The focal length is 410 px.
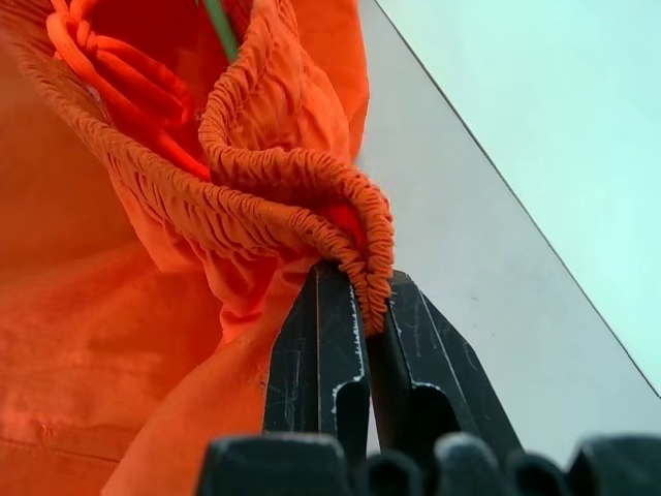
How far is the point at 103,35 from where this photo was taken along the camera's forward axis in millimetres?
127

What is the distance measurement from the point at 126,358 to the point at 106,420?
23 mm

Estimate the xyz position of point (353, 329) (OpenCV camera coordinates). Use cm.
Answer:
(0.5, 1.3, 6.6)

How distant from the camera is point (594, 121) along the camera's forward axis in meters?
0.35

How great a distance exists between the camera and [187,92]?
0.14 m

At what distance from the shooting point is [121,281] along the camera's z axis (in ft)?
0.55

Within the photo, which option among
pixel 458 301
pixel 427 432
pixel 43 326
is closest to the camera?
pixel 427 432

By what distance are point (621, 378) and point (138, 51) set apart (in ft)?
1.13

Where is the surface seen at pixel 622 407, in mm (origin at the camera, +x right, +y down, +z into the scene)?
(204, 110, 275)

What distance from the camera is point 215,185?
0.09 meters

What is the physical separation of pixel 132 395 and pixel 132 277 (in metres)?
0.05

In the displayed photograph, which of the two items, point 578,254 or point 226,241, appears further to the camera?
point 578,254

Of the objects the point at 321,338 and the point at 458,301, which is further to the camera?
the point at 458,301

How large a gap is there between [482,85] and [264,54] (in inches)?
10.43

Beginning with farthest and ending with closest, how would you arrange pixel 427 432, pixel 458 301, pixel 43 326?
pixel 458 301, pixel 43 326, pixel 427 432

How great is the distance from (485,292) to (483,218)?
5.3 cm

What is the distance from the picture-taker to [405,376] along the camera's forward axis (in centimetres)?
6.1

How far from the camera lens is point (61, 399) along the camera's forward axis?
15.0 centimetres

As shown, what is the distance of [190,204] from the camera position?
0.297ft

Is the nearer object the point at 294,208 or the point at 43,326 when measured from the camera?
the point at 294,208

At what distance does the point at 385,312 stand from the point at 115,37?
12.7 centimetres

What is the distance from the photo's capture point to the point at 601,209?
322 mm

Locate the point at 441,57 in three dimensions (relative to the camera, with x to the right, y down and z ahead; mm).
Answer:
(89, -145, 309)
